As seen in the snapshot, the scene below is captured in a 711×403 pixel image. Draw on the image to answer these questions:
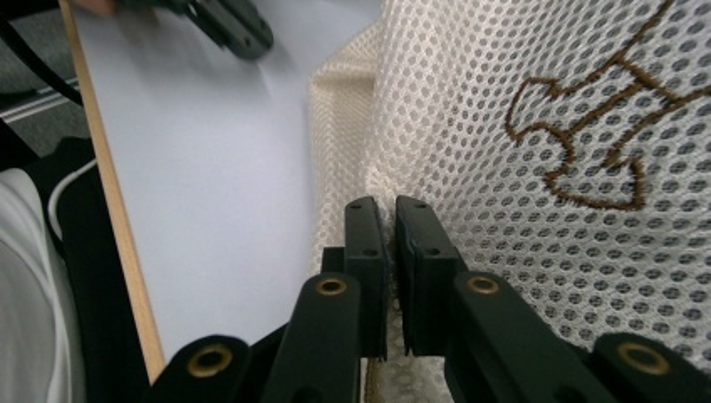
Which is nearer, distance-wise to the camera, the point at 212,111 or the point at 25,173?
the point at 212,111

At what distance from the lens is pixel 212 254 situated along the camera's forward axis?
0.18 meters

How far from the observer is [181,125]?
8.28 inches

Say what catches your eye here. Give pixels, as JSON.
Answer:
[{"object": "emblem", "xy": [587, 126]}]

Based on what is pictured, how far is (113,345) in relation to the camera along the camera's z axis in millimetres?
245

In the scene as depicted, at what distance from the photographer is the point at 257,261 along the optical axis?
0.18 m

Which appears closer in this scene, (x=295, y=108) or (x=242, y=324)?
(x=242, y=324)

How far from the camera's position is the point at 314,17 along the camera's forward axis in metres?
0.24

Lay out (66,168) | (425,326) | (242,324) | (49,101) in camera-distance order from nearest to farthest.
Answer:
(425,326)
(242,324)
(66,168)
(49,101)

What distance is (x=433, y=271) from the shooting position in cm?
7.5

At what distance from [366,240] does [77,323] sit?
264 mm

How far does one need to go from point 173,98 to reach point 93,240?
0.424 ft

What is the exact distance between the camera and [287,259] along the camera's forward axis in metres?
0.18

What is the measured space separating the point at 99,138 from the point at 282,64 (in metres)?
0.12

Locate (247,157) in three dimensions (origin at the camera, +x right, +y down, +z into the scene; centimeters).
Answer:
(-5.9, -2.4, 20.0)

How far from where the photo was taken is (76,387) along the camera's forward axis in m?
0.23

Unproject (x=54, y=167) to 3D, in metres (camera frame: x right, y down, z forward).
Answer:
(-0.258, -0.029, 0.311)

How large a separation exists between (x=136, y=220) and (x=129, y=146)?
4.7 centimetres
